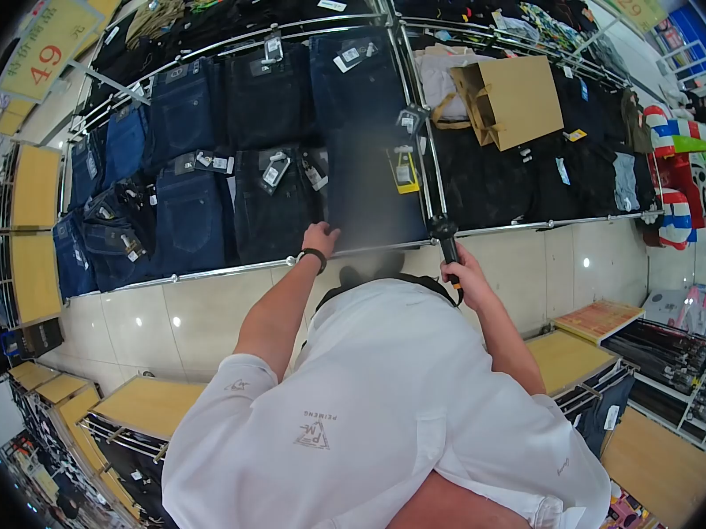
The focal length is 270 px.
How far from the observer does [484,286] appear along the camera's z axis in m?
0.474

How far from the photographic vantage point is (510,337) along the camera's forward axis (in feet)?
1.389

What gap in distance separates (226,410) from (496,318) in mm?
456

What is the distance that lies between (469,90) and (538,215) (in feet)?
1.506

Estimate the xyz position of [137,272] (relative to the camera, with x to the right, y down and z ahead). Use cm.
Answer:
(-69.1, 3.1, 66.9)

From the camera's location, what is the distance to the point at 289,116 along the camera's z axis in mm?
670

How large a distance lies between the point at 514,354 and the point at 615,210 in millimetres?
947

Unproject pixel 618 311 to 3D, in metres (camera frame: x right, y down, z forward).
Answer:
(1.911, 0.362, 1.226)

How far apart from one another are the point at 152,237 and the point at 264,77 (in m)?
0.614

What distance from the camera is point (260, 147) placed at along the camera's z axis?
686mm

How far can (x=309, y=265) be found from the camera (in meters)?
0.562

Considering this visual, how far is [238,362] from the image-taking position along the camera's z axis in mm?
297

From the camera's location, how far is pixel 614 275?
170.7 centimetres

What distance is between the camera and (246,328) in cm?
38.5

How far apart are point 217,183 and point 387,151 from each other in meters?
0.478

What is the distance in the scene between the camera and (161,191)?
66.7 centimetres

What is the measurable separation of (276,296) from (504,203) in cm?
68.5

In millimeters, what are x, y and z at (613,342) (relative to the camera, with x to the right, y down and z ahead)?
(1541, 486, 999)
